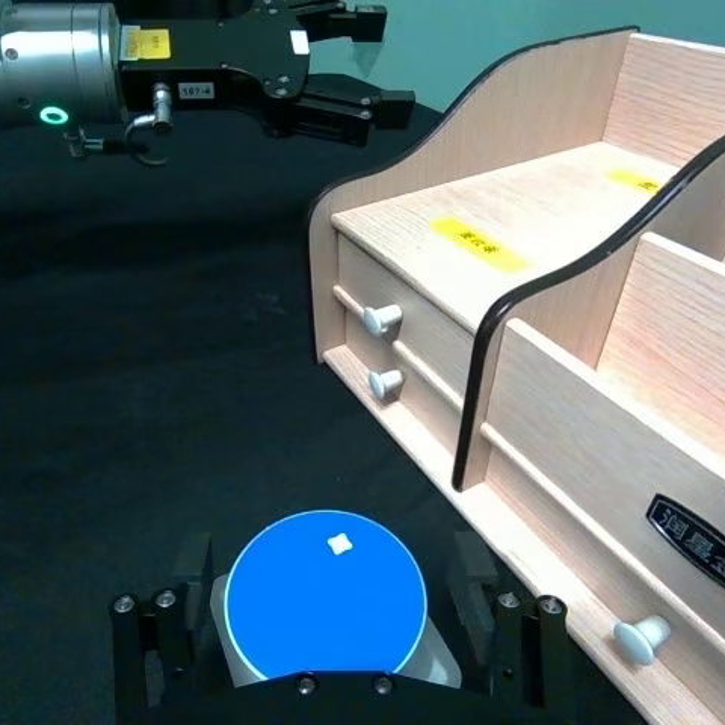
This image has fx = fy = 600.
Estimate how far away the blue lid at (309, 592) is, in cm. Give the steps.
Actual size: about 5.3 cm
Edge pixels: (226, 597), (425, 587)
Apparent size = sqrt((425 - 226)^2 + (597 - 587)^2) = 199 px
Distance from the camera = focal length * actual size / apparent size = 600 * 5.3 / 199 = 16.0 cm
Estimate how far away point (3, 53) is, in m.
0.278
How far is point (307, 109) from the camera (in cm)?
29.3
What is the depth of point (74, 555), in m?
0.236
